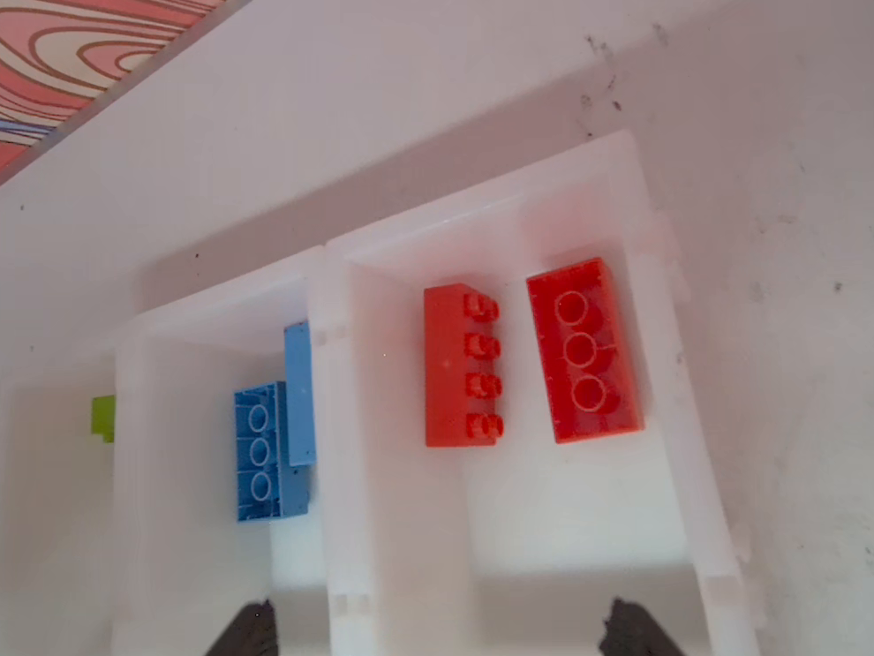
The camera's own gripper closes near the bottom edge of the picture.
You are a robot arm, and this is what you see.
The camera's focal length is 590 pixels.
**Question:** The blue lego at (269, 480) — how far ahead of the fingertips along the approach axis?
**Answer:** ~16.6 centimeters

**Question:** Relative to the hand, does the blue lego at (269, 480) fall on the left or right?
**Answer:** Left

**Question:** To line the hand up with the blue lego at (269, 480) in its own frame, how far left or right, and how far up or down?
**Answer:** 8.0 centimeters to the left / 12.2 centimeters down

